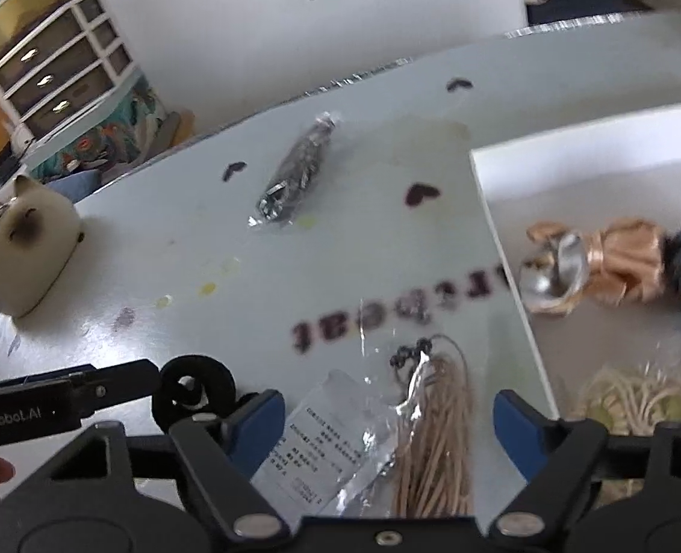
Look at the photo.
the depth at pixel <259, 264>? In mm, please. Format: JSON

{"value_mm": 365}

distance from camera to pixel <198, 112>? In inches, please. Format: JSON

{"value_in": 52.7}

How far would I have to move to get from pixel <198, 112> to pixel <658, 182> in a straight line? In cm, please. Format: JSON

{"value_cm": 136.1}

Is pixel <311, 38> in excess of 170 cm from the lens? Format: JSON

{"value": false}

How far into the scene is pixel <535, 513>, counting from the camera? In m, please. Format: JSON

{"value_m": 0.055}

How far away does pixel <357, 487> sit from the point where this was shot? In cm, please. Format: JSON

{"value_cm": 22.5}

